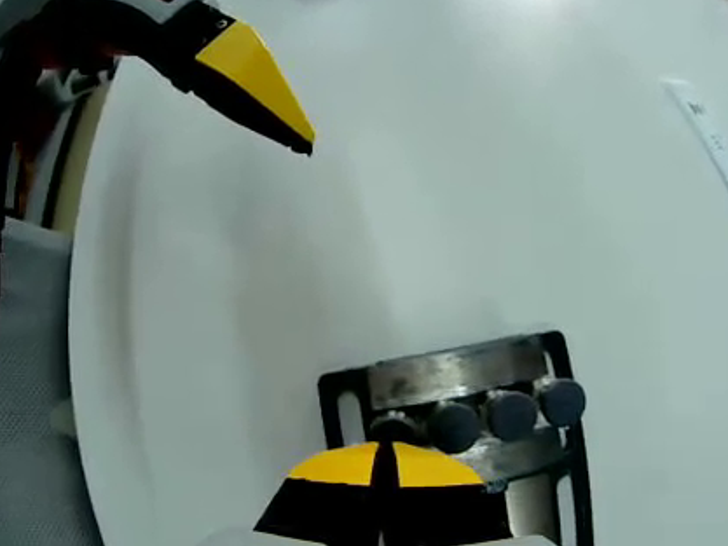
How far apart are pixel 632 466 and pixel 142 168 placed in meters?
0.417

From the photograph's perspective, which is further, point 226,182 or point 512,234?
point 226,182

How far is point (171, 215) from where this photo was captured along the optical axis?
0.242m

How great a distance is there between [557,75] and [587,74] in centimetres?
3.6

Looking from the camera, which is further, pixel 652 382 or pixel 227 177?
pixel 227 177

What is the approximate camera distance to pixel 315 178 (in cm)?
23.8

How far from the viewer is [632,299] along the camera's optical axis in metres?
0.192

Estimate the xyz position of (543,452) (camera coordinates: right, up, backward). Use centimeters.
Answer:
(7.7, -7.9, -13.4)

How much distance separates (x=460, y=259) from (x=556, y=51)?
0.238m

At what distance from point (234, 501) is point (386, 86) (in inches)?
11.96

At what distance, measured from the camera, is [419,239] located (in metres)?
0.218

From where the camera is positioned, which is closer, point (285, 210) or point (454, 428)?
point (454, 428)

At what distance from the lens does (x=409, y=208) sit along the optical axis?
22.5 cm

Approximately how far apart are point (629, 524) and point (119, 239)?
40.9 centimetres

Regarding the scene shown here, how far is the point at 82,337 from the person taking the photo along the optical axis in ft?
0.719

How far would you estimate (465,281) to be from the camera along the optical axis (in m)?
0.207

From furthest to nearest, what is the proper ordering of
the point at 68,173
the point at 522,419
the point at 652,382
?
1. the point at 68,173
2. the point at 652,382
3. the point at 522,419

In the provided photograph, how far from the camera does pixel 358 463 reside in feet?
0.300

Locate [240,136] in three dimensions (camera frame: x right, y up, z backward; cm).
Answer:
(-9.5, 10.3, -25.8)

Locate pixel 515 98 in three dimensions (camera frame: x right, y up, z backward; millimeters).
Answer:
(117, 136, -248)

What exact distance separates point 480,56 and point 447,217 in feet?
0.539

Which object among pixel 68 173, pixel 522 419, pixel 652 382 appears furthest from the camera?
pixel 68 173

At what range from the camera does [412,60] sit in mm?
269
